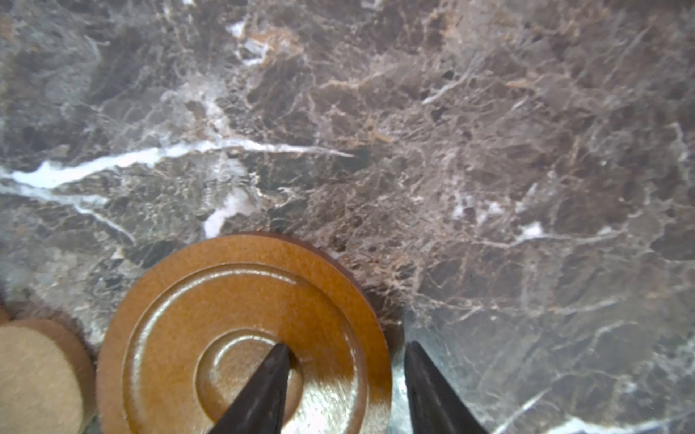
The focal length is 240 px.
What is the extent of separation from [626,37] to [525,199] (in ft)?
0.24

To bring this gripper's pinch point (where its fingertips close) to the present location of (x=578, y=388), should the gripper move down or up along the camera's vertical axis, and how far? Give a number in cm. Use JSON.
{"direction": "down", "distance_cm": 2.1}

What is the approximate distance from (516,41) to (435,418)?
5.04 inches

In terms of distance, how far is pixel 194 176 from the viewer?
0.10m

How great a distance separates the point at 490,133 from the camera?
99 millimetres

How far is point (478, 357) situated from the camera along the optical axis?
105 mm

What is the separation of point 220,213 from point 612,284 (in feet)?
0.55

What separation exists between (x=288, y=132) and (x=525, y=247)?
0.353 feet

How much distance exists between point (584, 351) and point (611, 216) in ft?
0.18

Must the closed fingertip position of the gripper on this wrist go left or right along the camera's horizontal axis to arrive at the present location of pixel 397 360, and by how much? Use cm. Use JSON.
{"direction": "right", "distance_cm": 2.3}

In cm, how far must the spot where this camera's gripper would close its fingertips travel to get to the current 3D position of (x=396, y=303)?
2.9

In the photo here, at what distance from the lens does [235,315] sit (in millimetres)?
90

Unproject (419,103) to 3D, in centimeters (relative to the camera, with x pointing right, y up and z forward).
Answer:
(3.0, 4.2, 9.8)

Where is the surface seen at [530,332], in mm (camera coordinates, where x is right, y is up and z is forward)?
(80, -47, 105)

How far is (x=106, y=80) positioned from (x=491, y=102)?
0.495ft

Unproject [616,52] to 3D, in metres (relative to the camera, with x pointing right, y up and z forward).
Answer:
(0.110, 0.062, 0.099)

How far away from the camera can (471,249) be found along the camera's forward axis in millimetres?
102

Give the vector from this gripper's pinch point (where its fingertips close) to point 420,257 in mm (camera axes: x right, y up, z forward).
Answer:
(32, 34, 7)

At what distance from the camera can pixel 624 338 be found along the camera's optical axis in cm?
10.6

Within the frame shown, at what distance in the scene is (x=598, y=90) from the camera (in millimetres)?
99

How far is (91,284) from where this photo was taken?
9.8cm

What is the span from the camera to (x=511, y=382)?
0.11 meters
